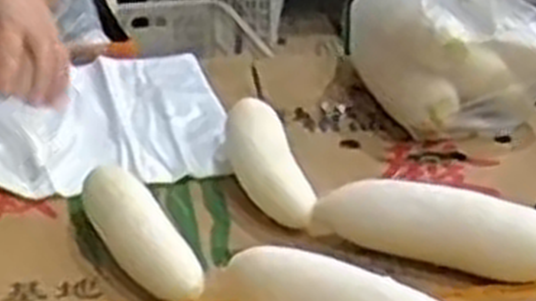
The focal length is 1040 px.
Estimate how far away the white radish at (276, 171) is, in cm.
102.9
